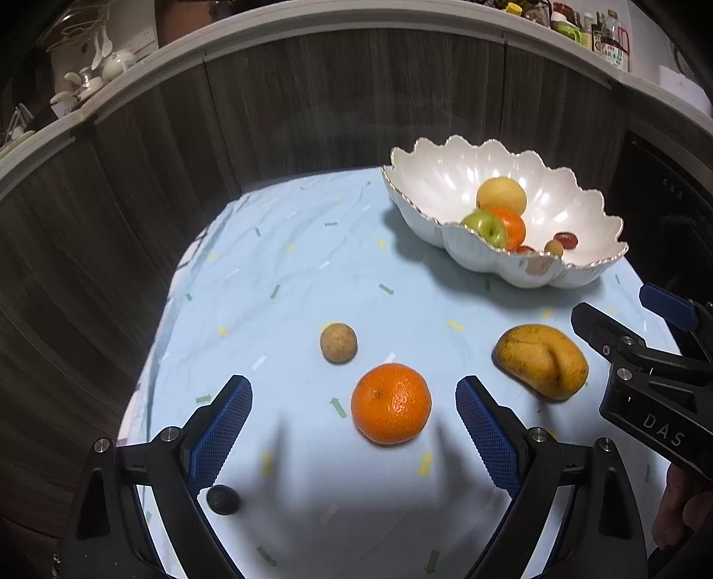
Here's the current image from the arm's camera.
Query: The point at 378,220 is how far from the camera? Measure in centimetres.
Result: 30.7
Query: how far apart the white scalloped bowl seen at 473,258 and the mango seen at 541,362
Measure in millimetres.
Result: 93
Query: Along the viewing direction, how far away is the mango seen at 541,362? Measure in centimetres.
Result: 14.7
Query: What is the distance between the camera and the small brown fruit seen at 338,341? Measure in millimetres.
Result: 182
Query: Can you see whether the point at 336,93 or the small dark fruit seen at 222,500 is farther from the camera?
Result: point at 336,93
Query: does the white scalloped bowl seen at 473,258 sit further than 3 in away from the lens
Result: Yes.
